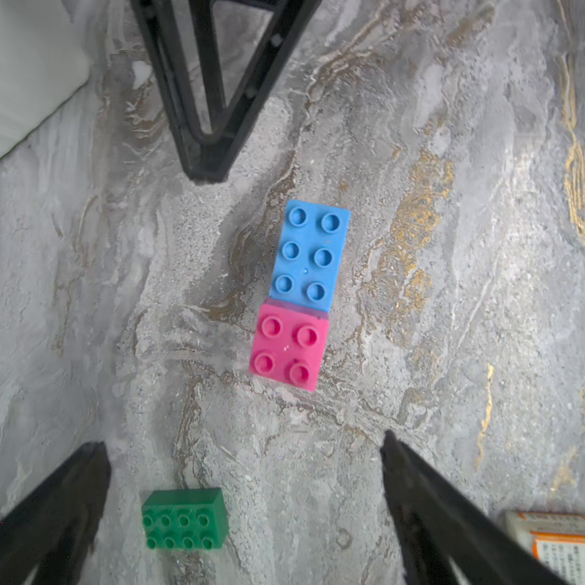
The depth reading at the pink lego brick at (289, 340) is 14.4 cm.
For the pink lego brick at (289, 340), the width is 3.1 cm.
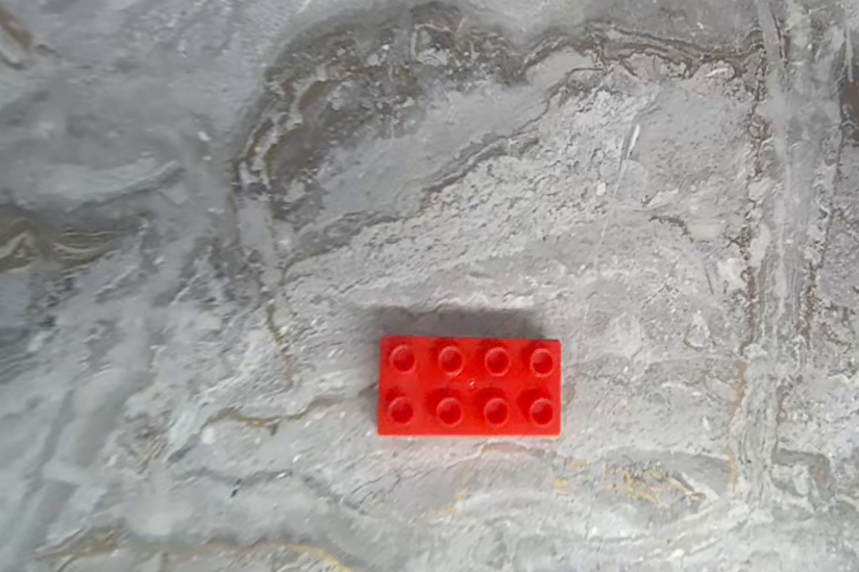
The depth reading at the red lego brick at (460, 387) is 23.8 cm.
